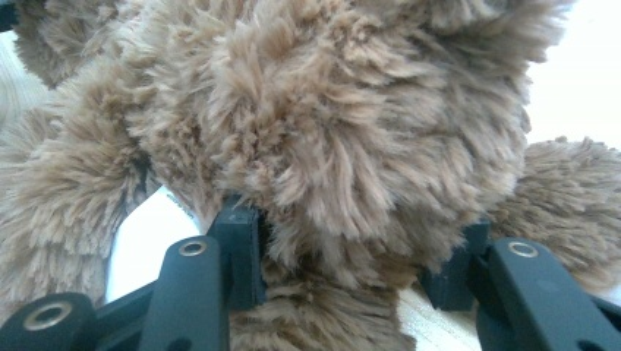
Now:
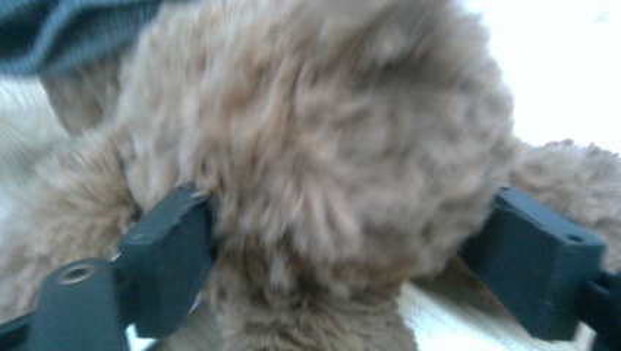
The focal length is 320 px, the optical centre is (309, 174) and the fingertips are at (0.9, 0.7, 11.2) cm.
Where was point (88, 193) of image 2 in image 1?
[50, 171]
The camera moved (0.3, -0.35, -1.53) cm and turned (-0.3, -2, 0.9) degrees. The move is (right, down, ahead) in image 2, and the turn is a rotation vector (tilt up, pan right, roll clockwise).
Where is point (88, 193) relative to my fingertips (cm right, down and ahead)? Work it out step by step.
Match in image 1: (50, 171)
Lens distortion: small
Without the rotation = (50, 171) rotated by (0.3, 2, -0.9) degrees = (68, 173)
Disparity in x = 68 - 88 = -20 px
Pixels from centre = 68 - 309 = -241 px
Depth = (focal length · move right - pixels from centre · move ahead) / disparity = (320 · 0.3 - (-241) · (-1.53)) / (-20) = (96 - 368.73) / (-20) = -272.73 / (-20) = 13.6 cm
Right of the camera = (x - centre x) · depth / focal length = (88 - 309) · 13.6 / 320 = -9.4 cm
Down from the camera = (y - centre y) · depth / focal length = (193 - 174) · 13.6 / 320 = 0.8 cm
Offset = (right, down, depth) - fingertips = (-9.4, 0.8, 13.6) - (0.9, 0.7, 11.2) = (-10.3, 0.1, 2.4) cm
Would the fingertips close on that exact spot? no
